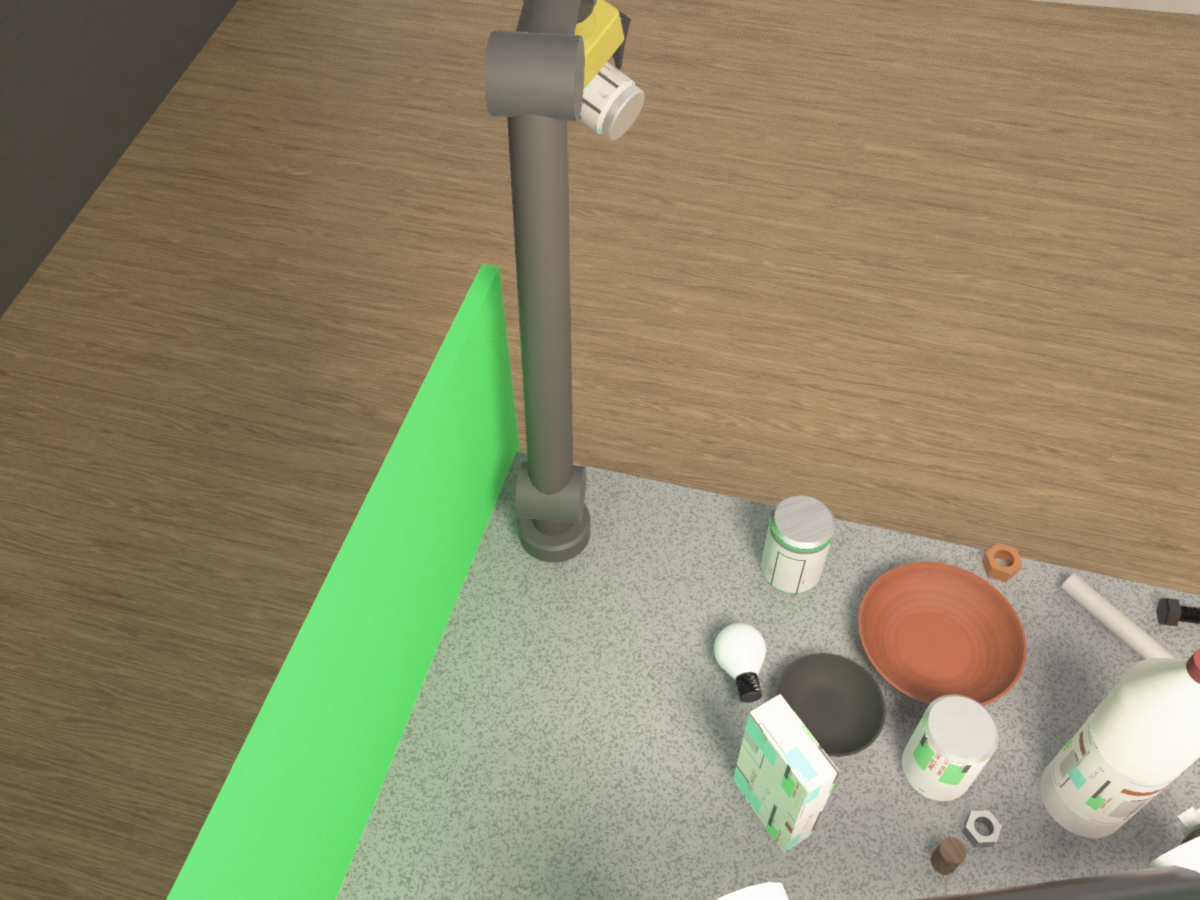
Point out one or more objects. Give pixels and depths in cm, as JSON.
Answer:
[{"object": "bowl", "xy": [834, 702], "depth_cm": 119.3}]

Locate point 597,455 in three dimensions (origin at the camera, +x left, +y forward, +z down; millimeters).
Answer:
(6, 2535, 13)

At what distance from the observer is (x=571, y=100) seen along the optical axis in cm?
88.1

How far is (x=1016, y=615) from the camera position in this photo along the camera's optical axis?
3.992 ft

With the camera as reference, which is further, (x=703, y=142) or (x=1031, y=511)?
(x=703, y=142)

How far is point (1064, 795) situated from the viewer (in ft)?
3.54

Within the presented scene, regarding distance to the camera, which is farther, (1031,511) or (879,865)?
(1031,511)

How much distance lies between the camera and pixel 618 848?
1100mm

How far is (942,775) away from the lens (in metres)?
1.07

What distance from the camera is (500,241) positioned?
9.870 ft

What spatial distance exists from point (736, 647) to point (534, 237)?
506 mm

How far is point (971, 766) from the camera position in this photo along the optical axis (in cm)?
104.7

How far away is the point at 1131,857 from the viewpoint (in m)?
1.09

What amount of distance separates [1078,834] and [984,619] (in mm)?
249

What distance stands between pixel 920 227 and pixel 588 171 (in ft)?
3.23

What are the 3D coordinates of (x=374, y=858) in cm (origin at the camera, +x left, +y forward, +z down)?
(23.3, 109.6, 42.2)

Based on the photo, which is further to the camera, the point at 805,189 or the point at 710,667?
the point at 805,189

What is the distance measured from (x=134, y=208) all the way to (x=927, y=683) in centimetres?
275.7
